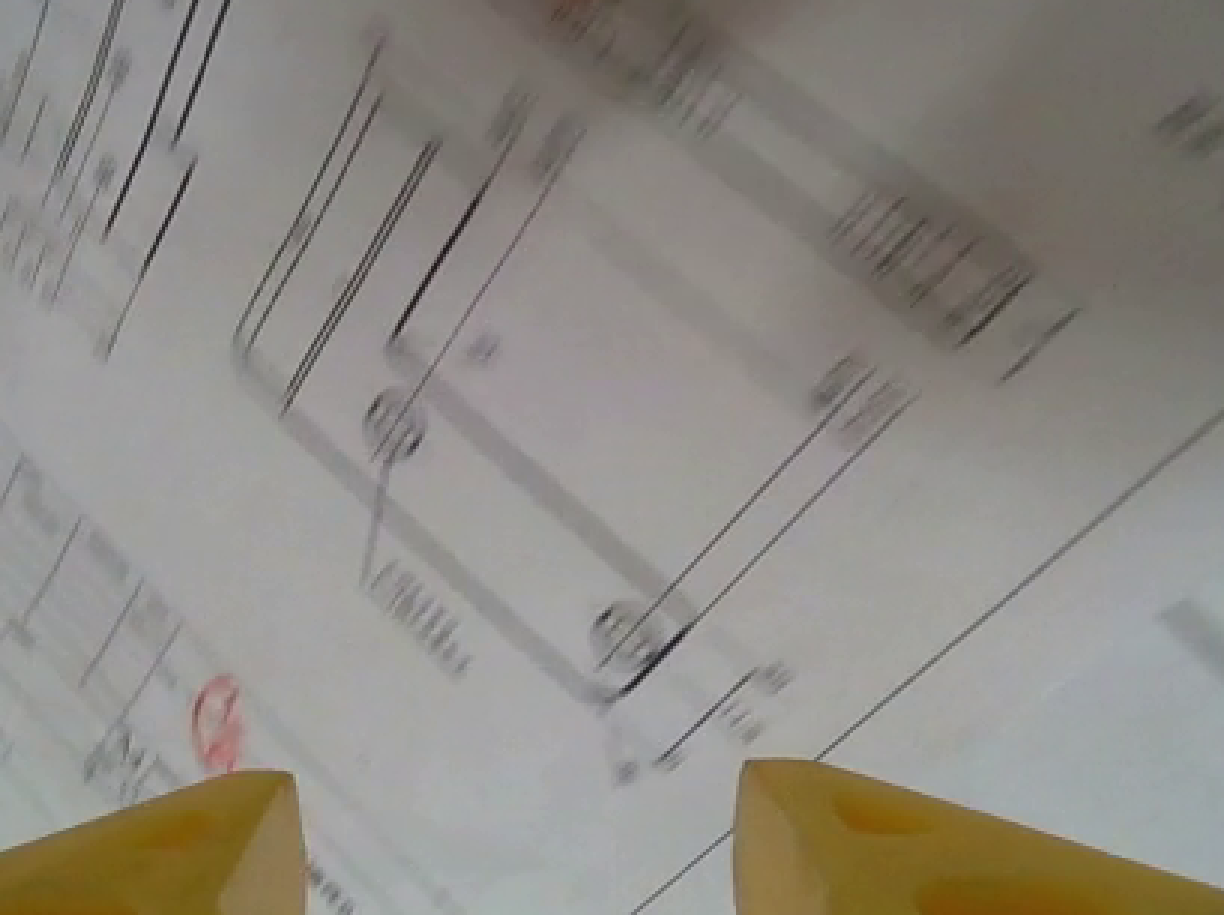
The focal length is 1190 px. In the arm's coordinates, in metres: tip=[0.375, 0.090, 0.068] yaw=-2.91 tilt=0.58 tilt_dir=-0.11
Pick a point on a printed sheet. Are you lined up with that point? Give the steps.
Printed sheet: pixel (435, 261)
Going straight down, the gripper lands at: (761, 567)
Offset right in the picture ~ -0.043 m
Offset up in the picture ~ 0.033 m
Picture right, in the arm's axes = (cos(yaw), sin(yaw)) = (cos(-2.91), sin(-2.91)) = (-0.973, -0.230)
Picture up, in the arm's axes = (-sin(yaw), cos(yaw)) = (0.230, -0.973)
Move = offset right * picture right + offset up * picture up = -0.043 * (-0.973, -0.230) + 0.033 * (0.230, -0.973) = (0.049, -0.022) m
New position = tip + move = (0.375, 0.090) + (0.049, -0.022) = (0.424, 0.068) m
Length of the move = sqrt(0.049**2 + (-0.022)**2) = 0.054 m
Lined up (within 0.02 m)? 0.054 >= 0.02, so no
